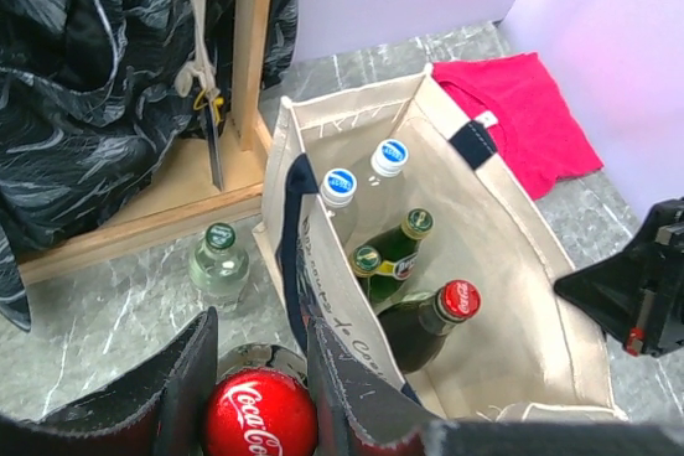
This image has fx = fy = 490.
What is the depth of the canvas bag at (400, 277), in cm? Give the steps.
Actual size: about 23.9 cm
Endpoints: (290, 322), (544, 220)
Size in the image = sqrt((544 - 290)^2 + (322 - 220)^2) = 274 px
Depth = focal length * actual size / size in the image = 490 * 23.9 / 274 = 42.7 cm
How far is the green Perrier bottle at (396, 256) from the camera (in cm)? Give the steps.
Actual size: about 5.4 cm
Endpoints: (368, 243), (413, 264)
Size in the image = sqrt((413 - 368)^2 + (264 - 243)^2) = 50 px
Depth = focal length * actual size / size in the image = 490 * 5.4 / 50 = 52.9 cm
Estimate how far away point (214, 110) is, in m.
0.574
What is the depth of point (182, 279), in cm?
60.4
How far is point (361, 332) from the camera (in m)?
0.381
